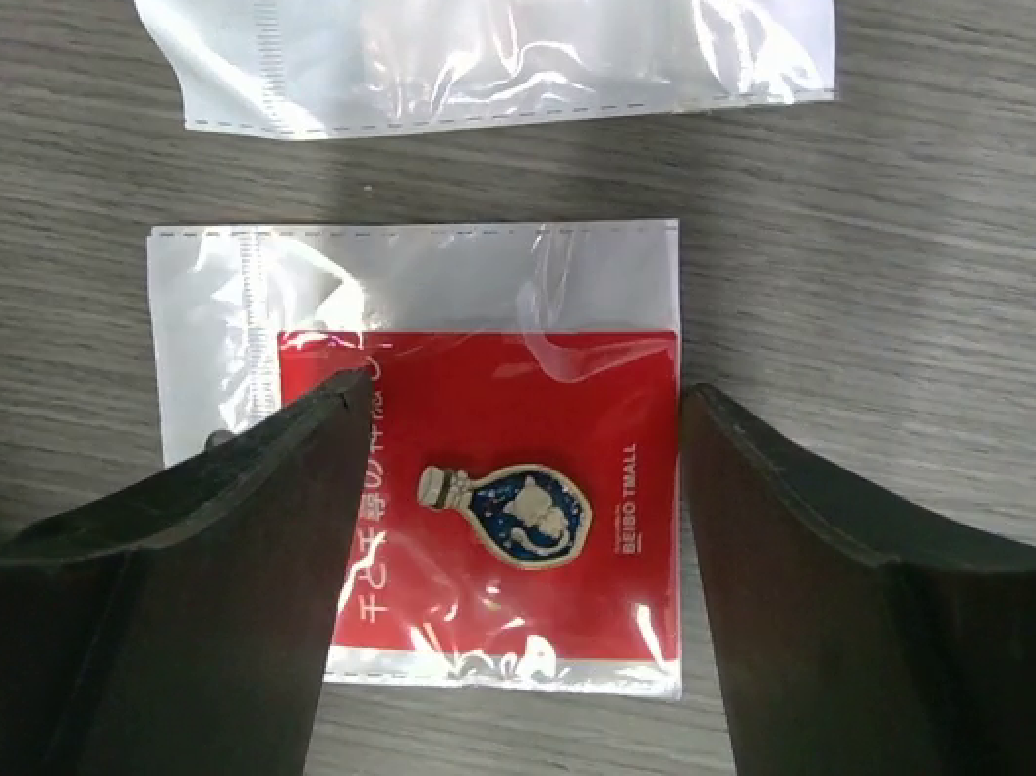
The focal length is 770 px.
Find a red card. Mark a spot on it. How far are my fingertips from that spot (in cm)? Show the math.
Where the fingertips would meet: at (521, 397), depth ≈ 14.9 cm
Red card: at (474, 403), depth ≈ 14.7 cm
Ahead = object depth - fingertip depth = 14.7 - 14.9 = -0.2 cm
Right of the fingertips ≈ -0.9 cm
Down from the fingertips ≈ 0.1 cm
Total distance = √(ahead² + right² + down²) = √((-0.2)² + (-0.9)² + 0.1²) = 0.9 cm
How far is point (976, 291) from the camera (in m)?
0.143
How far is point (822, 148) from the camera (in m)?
0.141
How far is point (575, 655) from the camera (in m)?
0.154
